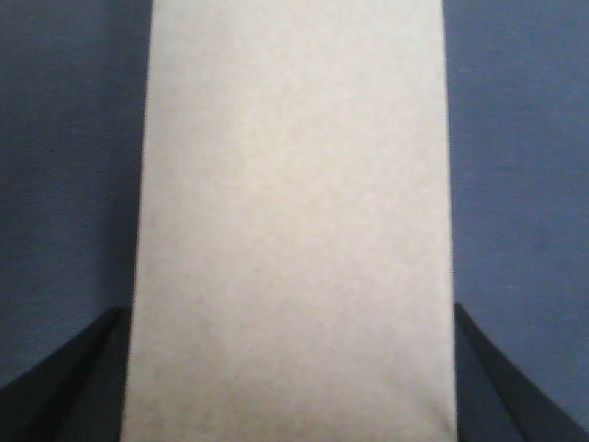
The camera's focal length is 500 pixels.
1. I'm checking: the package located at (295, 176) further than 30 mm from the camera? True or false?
True.
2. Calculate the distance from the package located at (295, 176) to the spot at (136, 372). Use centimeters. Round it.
roughly 4 cm
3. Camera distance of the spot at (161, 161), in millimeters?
About 87 mm.
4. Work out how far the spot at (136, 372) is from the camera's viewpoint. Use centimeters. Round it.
I'd say 8 cm.
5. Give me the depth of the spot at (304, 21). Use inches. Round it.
I'd say 3 in.
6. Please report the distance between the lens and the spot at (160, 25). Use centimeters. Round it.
Roughly 9 cm.
